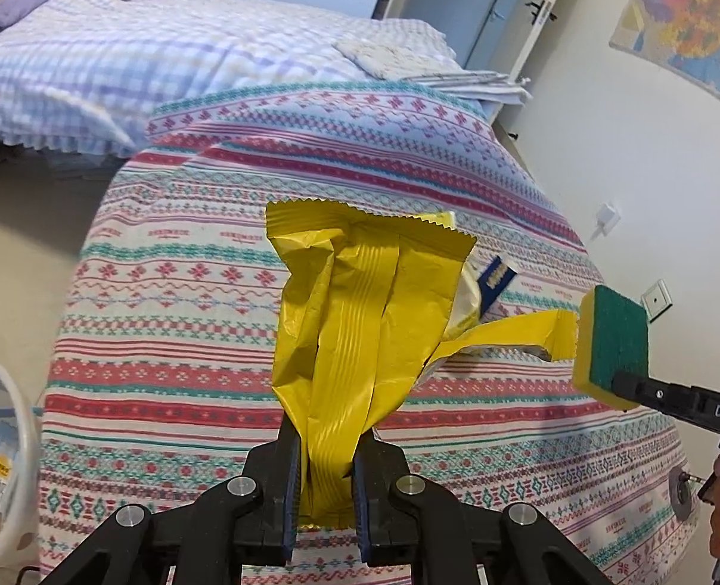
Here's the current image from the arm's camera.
<question>please estimate depth for the checked purple quilt near (101, 69)
(Unit: centimetres) Tell me briefly.</question>
<answer>It's about 40.0 cm away.</answer>
<question>Where in the image do you see a patterned bedspread, and how far from the camera (in centimetres)?</question>
<answer>(196, 301), 26.7 cm</answer>
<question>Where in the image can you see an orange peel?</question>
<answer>I'd need a view that shows the orange peel, and this one doesn't.</answer>
<question>How far does the surface at (144, 423) lie from the point of view of this shot? (Unit: centimetres) Tell me briefly.</question>
<answer>The depth is 19.4 cm.</answer>
